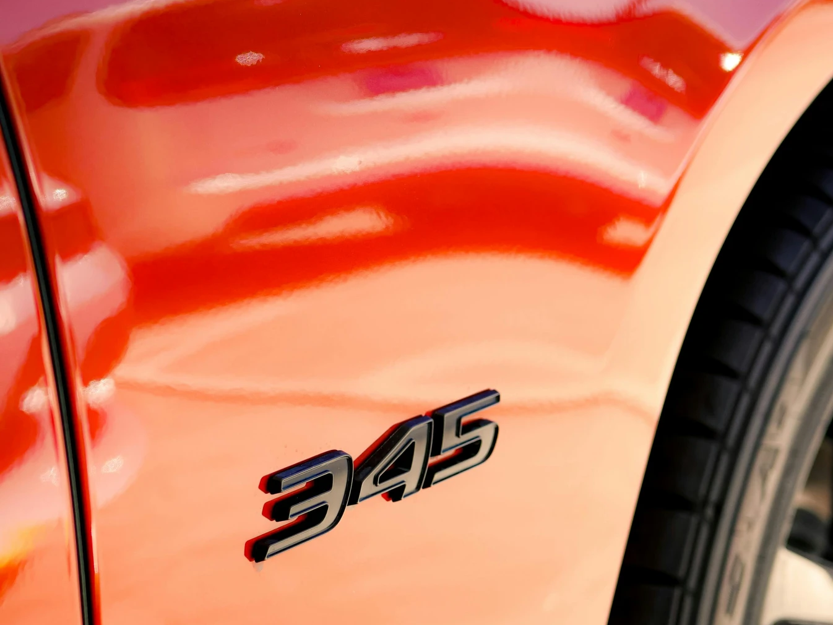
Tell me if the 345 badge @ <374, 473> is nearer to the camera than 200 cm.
Yes.
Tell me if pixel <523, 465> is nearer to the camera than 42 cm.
No.
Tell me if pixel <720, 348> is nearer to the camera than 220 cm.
Yes.
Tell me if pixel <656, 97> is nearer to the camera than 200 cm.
Yes.
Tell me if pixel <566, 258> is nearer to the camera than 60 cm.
No.
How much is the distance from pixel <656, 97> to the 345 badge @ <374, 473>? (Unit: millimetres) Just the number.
193
